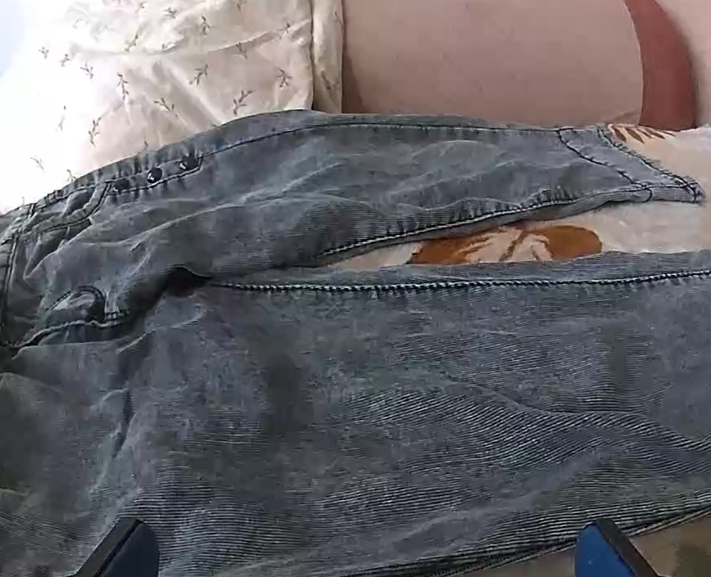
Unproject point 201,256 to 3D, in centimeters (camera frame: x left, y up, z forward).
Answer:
(8.8, 2.0, 28.3)

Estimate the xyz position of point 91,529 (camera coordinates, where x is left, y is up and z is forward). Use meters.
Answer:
(0.107, -0.091, 0.163)

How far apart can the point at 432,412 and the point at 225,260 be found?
15.2 cm

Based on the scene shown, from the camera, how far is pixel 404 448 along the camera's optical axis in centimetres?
18.9

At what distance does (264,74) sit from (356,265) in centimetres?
24.1

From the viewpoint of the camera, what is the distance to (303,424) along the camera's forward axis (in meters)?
0.203

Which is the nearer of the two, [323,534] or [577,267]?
[323,534]

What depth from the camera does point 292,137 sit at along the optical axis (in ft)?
1.331

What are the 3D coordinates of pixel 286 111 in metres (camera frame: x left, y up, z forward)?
(0.058, 0.153, 0.412)

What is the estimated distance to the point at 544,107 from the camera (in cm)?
49.8

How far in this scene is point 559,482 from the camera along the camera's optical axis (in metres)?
0.162

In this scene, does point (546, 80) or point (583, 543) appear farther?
point (546, 80)

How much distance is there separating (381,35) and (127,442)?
0.452 meters

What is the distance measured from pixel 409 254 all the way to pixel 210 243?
0.120 metres

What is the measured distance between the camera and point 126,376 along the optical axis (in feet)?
0.775

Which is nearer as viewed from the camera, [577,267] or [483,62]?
[577,267]

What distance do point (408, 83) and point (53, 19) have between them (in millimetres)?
419

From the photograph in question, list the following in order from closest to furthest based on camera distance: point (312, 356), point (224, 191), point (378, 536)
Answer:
point (378, 536), point (312, 356), point (224, 191)

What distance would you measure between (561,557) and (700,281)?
20.0 centimetres

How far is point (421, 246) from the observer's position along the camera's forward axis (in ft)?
1.029

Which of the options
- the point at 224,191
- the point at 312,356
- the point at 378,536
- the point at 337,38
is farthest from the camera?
the point at 337,38

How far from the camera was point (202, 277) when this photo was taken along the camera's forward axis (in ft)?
0.930

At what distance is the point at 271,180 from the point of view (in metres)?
0.395
